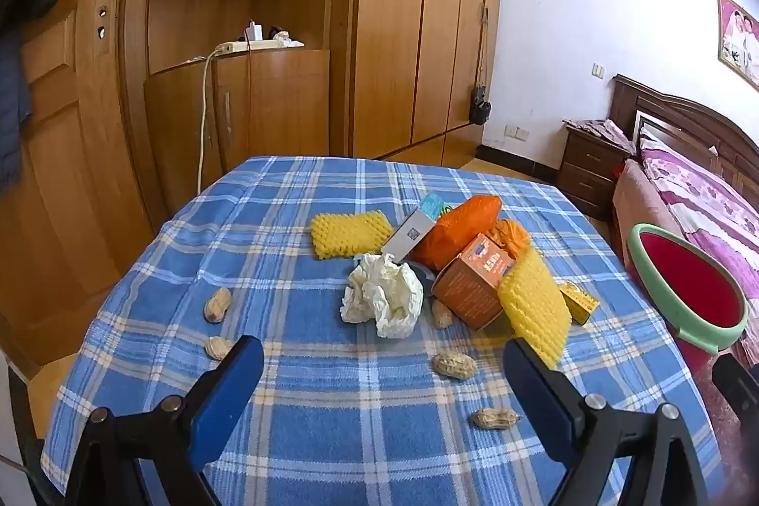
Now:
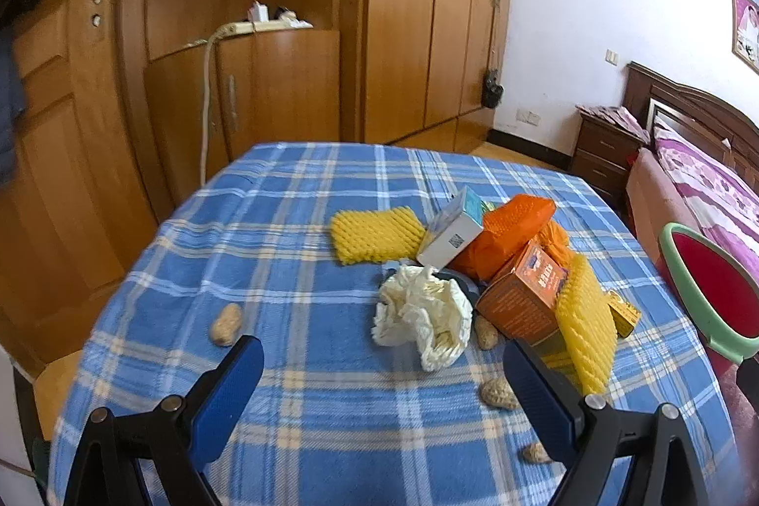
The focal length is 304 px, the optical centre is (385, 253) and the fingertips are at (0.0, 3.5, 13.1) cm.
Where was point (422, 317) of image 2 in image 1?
[378, 293]
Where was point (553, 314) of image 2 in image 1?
[496, 293]
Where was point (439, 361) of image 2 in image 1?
[391, 329]
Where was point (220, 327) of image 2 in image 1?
[212, 306]
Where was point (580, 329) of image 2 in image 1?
[520, 304]
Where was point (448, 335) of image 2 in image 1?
[402, 310]
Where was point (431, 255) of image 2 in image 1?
[391, 247]
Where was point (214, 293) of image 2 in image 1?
[208, 281]
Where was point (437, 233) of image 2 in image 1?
[396, 228]
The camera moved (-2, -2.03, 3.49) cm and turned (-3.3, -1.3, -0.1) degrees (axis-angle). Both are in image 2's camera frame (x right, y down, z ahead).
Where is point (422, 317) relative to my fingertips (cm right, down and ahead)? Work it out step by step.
In image 1: (378, 293)
Lens distortion: small
With the camera's turn undone = (378, 293) rotated by (3.3, 1.3, 0.1) degrees = (385, 275)
Shift in y = 275 - 317 = -42 px
Pixels from centre = 275 - 253 = 22 px
Depth = (focal length × move down - pixels from centre × move ahead) / shift = (304 × (-2.03) - 22 × 3.49) / (-42) = (-617.12 - 76.78) / (-42) = -693.9 / (-42) = 16.5 cm
Right of the camera = (x - centre x) × depth / focal length = (422 - 385) × 16.5 / 304 = 2.0 cm
Down from the camera = (y - centre y) × depth / focal length = (317 - 253) × 16.5 / 304 = 3.5 cm
From the fingertips = (right, down, depth) - fingertips = (2.0, 3.5, 16.5) - (0.0, 3.5, 13.1) = (2.0, 0.0, 3.4) cm
Between the fingers? no
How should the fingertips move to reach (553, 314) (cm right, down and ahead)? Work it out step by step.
In image 1: (496, 293)
Lens distortion: too large to triangulate
Estimated depth ≈ 15.9 cm
Right of the camera ≈ 10.1 cm
Down from the camera ≈ 3.6 cm
From the fingertips = (right, down, depth) - fingertips = (10.1, 3.6, 15.9) - (0.0, 3.5, 13.1) = (10.1, 0.1, 2.8) cm
Between the fingers? no
